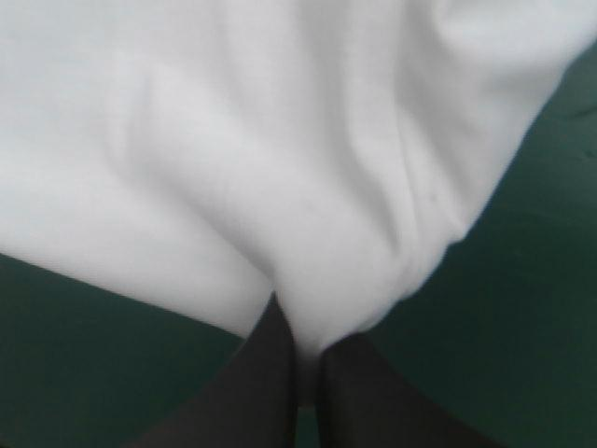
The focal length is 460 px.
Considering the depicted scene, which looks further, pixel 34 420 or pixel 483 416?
pixel 34 420

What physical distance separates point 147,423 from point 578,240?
0.169 metres

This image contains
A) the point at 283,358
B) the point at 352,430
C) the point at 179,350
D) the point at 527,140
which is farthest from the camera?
the point at 179,350

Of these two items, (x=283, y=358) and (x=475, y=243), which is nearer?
(x=283, y=358)

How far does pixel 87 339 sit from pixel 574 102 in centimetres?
18.5

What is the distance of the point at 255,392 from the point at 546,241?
8.8 centimetres

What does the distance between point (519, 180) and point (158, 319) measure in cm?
12.9

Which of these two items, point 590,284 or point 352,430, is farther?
point 590,284

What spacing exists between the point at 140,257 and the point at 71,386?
0.295 ft

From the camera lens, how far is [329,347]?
8.9cm

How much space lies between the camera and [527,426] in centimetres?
13.8

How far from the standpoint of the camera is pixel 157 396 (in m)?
0.182

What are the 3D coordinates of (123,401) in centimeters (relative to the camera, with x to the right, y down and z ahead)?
(-7.1, 8.1, 18.9)

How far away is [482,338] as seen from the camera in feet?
0.441

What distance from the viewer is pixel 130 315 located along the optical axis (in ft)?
0.573

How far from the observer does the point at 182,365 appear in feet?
0.569

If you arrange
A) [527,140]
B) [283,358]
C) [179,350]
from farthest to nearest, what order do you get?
[179,350] > [527,140] > [283,358]

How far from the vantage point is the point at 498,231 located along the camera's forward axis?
0.408 feet

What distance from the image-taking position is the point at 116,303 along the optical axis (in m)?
0.175

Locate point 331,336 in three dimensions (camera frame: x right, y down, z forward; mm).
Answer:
(7, 27, 93)

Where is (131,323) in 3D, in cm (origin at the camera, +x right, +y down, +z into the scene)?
(-6.3, 4.6, 17.6)

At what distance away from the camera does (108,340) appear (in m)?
0.182

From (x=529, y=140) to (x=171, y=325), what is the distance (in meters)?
0.131
